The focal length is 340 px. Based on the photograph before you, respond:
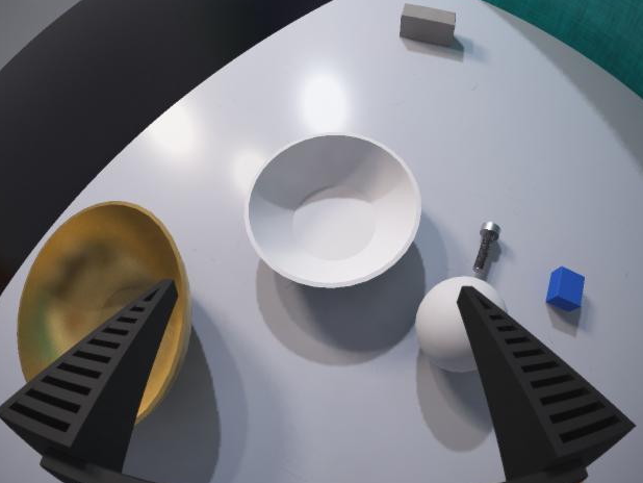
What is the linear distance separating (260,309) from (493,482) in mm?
204

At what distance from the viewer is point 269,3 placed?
1.629m

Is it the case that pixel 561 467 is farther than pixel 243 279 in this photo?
No

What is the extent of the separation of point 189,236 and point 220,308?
66mm

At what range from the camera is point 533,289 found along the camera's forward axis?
211 mm

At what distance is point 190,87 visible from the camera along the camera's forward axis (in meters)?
1.362

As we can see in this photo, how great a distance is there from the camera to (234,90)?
0.318m

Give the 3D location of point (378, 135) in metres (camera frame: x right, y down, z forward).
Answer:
(0.049, -0.091, 0.275)

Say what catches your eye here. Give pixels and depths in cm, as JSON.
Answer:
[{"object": "ball", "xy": [447, 325], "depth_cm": 16.0}, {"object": "block", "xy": [565, 289], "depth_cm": 19.1}, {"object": "bowl", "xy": [332, 209], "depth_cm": 24.6}, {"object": "bolt", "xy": [487, 236], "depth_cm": 21.9}]

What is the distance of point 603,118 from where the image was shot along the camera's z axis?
10.58 inches

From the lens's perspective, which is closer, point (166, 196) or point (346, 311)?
point (346, 311)

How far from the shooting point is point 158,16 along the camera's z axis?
1782 millimetres

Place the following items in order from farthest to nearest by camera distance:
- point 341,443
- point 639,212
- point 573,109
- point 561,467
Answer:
point 573,109 → point 639,212 → point 341,443 → point 561,467

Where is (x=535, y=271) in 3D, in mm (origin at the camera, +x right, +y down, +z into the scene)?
(161, 22, 216)

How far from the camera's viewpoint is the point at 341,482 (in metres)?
0.175

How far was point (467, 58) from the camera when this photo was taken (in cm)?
31.2

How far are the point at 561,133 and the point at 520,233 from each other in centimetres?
13.7

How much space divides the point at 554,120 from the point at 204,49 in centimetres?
173.1
